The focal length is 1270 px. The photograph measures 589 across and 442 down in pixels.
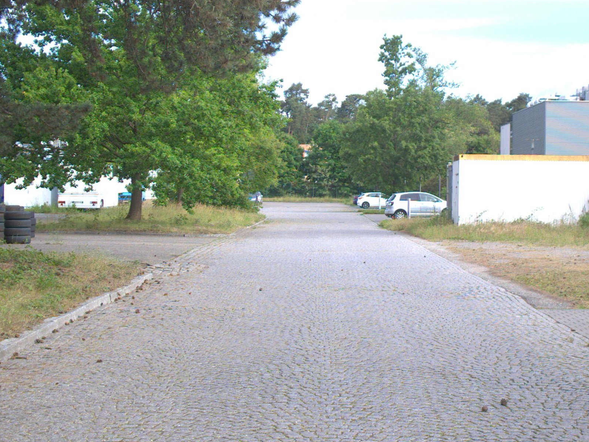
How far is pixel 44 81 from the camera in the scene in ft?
136

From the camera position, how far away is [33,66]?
144ft

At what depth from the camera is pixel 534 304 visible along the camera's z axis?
17.7 meters

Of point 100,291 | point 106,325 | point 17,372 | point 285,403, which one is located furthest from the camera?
point 100,291

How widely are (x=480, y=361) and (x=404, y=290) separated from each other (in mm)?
8466

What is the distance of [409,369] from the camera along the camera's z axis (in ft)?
36.7

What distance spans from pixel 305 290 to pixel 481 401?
1030 cm

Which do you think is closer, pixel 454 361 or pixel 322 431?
pixel 322 431

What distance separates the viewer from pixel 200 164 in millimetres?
42475

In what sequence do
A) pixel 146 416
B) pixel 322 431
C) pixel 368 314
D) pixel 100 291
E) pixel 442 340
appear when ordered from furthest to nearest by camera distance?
pixel 100 291
pixel 368 314
pixel 442 340
pixel 146 416
pixel 322 431

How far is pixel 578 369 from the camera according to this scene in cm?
1131

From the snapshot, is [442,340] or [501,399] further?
[442,340]

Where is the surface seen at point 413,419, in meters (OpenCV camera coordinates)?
(0.82, 1.36, 8.74)

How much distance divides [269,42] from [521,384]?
16037 mm

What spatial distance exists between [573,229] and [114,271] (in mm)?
24200

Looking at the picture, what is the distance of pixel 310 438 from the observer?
8.05 m

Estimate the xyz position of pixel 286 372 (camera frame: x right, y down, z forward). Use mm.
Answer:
(-71, 1294, 10904)

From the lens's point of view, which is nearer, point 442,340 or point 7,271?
point 442,340

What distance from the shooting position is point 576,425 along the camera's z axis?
8645mm

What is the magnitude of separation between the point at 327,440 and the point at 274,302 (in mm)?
9524

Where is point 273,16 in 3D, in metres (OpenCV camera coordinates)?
(-0.42, -4.10, 25.62)

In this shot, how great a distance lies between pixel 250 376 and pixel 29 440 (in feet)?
9.50

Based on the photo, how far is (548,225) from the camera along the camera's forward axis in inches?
1676
